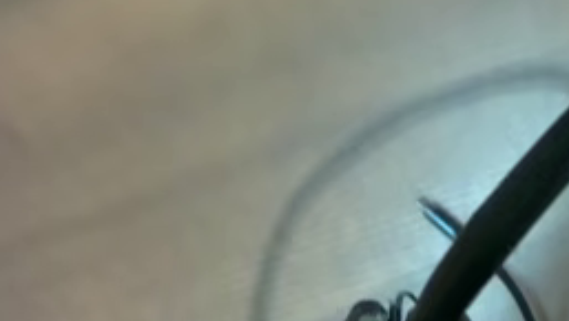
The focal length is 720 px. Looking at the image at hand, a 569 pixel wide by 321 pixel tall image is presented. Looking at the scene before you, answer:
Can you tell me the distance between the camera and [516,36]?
38.2 centimetres

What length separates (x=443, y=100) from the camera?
393mm

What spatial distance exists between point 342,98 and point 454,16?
0.263 feet

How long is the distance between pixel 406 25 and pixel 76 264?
9.47 inches

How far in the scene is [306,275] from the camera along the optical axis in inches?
16.25

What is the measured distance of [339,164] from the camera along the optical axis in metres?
0.41

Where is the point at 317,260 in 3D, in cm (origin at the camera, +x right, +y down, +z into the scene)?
(2.1, 5.5, 41.1)

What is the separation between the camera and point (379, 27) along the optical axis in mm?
411

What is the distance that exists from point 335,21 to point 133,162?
0.485 ft

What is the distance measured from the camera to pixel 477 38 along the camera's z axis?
0.39m

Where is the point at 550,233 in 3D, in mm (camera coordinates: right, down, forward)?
(140, 39, 367)

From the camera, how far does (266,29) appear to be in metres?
0.43

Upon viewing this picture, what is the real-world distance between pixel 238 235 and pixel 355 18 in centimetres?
14.2

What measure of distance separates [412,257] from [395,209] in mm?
28

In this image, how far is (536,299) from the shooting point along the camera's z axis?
0.37 meters

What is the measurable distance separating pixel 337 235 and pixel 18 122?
0.719 feet

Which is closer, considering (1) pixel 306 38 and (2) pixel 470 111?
(2) pixel 470 111

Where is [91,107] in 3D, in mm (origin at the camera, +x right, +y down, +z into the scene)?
(-115, -34, 472)

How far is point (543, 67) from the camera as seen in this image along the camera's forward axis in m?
0.38
